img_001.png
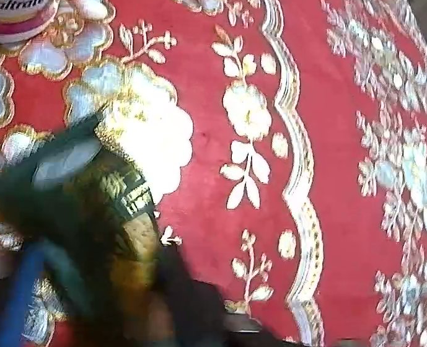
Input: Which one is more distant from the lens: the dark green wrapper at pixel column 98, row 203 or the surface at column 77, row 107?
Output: The surface at column 77, row 107
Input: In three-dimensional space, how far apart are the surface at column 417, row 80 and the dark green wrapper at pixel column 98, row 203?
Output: 35.1 centimetres
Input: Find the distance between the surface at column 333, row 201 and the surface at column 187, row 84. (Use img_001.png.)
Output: 10.2 centimetres
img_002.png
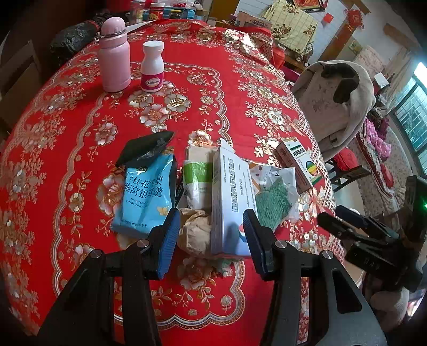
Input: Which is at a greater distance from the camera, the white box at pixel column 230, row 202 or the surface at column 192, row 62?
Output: The surface at column 192, row 62
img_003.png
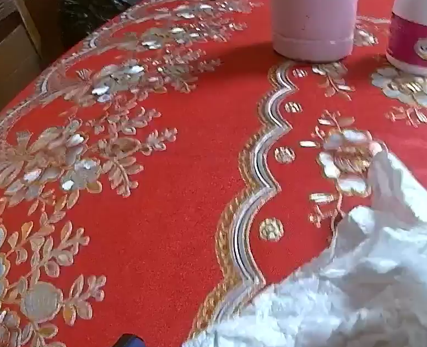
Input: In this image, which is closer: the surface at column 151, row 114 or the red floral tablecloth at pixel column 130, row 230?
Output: The red floral tablecloth at pixel column 130, row 230
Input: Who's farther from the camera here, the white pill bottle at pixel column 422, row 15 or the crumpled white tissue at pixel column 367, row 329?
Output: The white pill bottle
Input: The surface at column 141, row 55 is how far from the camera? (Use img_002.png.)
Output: 37.7 centimetres
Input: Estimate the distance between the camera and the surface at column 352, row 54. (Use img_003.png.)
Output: 26.8 centimetres
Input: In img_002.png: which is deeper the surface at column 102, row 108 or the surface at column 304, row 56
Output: The surface at column 304, row 56
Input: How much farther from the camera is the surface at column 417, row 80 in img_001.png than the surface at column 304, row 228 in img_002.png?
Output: 9.2 centimetres
